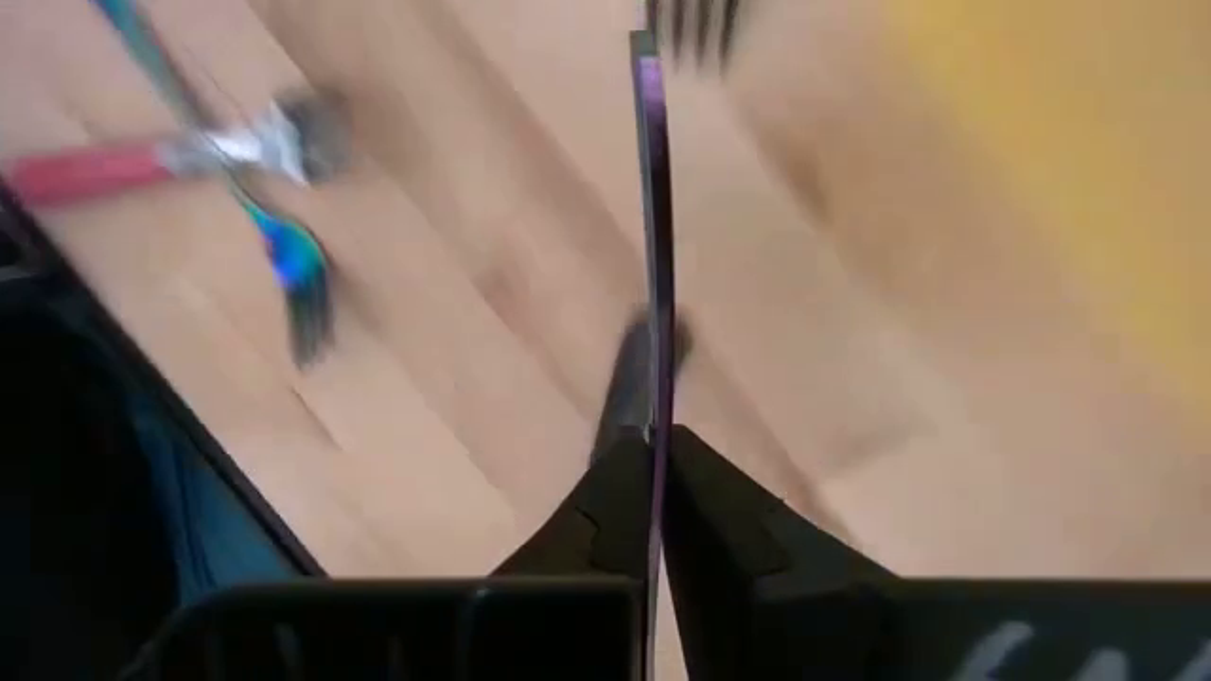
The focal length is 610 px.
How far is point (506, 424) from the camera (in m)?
0.21
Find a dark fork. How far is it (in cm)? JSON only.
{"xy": [721, 27], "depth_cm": 15.1}
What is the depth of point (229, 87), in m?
0.21
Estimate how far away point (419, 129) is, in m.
0.19
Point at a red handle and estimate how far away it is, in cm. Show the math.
Position in the image: (69, 176)
Endpoints: (84, 147), (92, 198)
Apparent size = sqrt((92 - 84)^2 + (198 - 147)^2) = 52 px
Real size ≈ 1.9 cm
Depth = focal length * real size / apparent size = 610 * 1.9 / 52 = 22.3 cm
